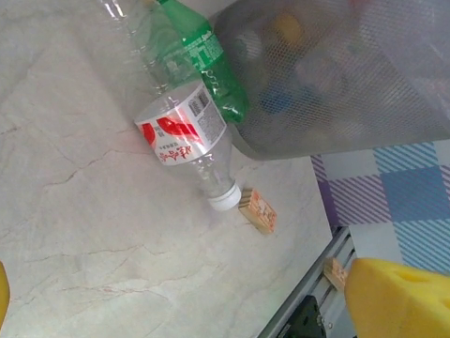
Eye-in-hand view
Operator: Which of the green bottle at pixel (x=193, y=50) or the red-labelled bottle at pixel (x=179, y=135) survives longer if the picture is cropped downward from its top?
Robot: the red-labelled bottle
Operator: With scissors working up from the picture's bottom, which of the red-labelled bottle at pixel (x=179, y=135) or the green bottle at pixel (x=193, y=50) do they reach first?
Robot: the red-labelled bottle
